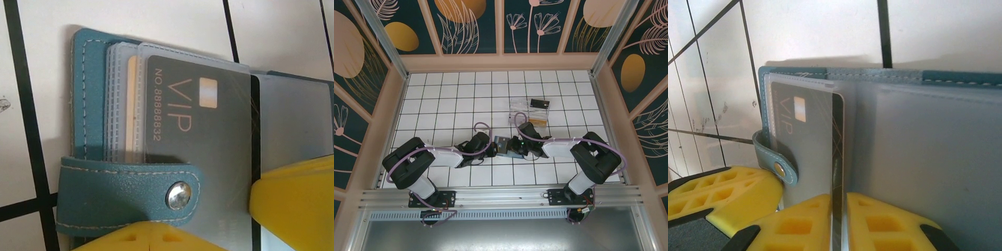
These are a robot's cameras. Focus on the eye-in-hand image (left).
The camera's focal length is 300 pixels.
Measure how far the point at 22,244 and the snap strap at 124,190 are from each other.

About 33 mm

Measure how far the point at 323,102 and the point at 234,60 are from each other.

About 57 mm

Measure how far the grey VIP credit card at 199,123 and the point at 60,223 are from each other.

About 58 mm

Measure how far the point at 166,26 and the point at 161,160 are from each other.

About 57 mm

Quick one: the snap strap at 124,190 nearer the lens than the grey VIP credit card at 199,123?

Yes

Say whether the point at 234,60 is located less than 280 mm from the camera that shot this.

Yes

